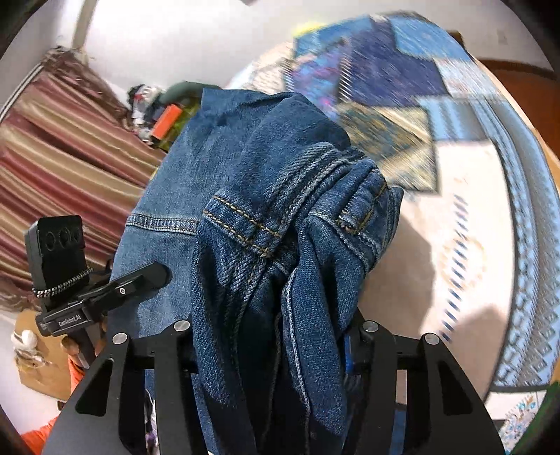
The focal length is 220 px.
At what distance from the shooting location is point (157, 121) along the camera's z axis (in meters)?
1.30

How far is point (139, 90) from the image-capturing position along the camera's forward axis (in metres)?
1.47

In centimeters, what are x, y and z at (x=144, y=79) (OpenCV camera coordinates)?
(-120.8, -142.5, 138.0)

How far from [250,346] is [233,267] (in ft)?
0.12

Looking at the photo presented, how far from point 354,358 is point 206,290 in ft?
0.20

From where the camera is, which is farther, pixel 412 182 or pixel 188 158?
pixel 412 182

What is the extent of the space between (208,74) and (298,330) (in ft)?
6.15

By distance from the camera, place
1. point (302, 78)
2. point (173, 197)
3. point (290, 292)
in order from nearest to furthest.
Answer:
point (290, 292) → point (173, 197) → point (302, 78)

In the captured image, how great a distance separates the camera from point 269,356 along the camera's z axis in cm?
8.2

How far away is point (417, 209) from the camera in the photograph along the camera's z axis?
0.20 metres

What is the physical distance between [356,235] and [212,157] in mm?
117

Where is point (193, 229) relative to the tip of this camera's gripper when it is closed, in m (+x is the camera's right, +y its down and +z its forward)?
(-0.053, -0.037, 0.006)

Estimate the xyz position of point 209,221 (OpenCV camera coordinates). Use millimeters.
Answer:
(-25, -4, 84)

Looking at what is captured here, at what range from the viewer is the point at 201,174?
149 millimetres

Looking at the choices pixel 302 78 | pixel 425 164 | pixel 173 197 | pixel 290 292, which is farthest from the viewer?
pixel 302 78

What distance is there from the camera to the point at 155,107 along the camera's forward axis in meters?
1.28

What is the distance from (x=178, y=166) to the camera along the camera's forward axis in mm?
168

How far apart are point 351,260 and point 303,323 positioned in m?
0.03

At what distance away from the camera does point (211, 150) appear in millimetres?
152

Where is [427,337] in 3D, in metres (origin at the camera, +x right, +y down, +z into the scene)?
(0.061, 0.042, 0.060)

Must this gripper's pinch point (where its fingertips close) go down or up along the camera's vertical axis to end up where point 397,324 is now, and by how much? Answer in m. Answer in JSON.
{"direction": "down", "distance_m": 0.055}

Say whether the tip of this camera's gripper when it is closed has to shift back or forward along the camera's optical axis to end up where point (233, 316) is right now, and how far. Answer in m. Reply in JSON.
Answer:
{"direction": "back", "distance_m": 0.048}

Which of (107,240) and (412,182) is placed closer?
(412,182)

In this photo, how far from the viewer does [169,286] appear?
0.13 m

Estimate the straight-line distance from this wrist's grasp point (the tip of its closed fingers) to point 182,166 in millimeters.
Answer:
125

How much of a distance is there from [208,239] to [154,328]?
9.5 centimetres

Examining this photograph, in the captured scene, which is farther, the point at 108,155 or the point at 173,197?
the point at 108,155
